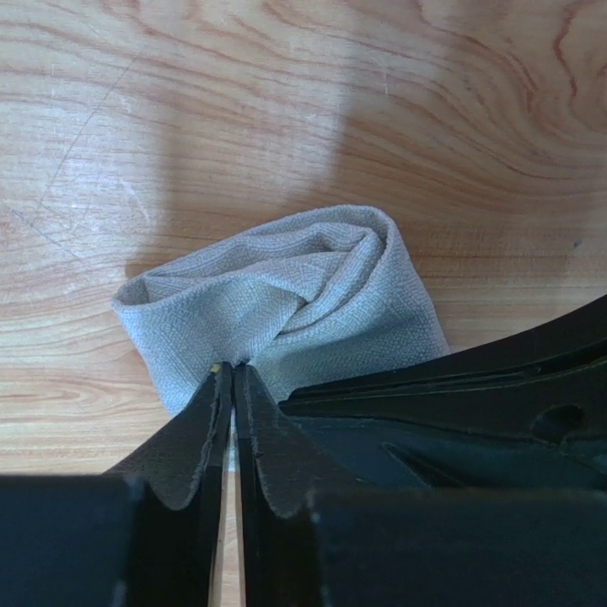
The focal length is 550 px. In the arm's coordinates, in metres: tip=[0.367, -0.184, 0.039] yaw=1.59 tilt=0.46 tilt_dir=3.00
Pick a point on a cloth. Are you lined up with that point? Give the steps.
Cloth: at (298, 300)
Where the gripper would land: (227, 331)
Offset right in the picture ≈ 0.017 m
Offset up in the picture ≈ 0.022 m
Picture right, in the arm's axes = (cos(yaw), sin(yaw)) = (cos(1.59), sin(1.59)) = (-0.019, 1.000)
Picture up, in the arm's axes = (-sin(yaw), cos(yaw)) = (-1.000, -0.019)
Move = offset right * picture right + offset up * picture up = 0.017 * (-0.019, 1.000) + 0.022 * (-1.000, -0.019) = (-0.022, 0.017) m
Goal = tip + move = (0.367, -0.184) + (-0.022, 0.017) = (0.345, -0.167) m
Distance to move = sqrt((-0.022)^2 + 0.017^2) = 0.028 m
Lined up (within 0.02 m)? 0.028 >= 0.02, so no
